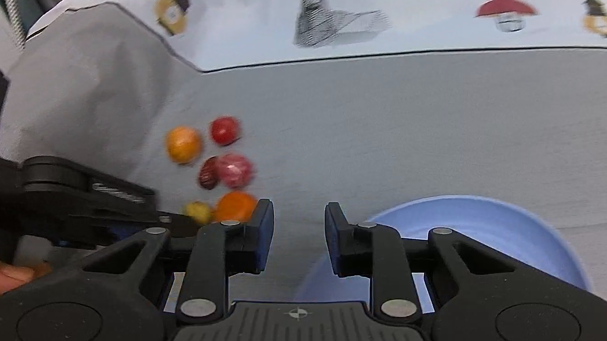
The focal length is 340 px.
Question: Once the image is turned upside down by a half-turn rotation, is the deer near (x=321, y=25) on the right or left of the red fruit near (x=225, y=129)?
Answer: left

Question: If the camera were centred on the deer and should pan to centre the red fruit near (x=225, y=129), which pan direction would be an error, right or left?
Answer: right

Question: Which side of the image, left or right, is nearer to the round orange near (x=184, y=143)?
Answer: left

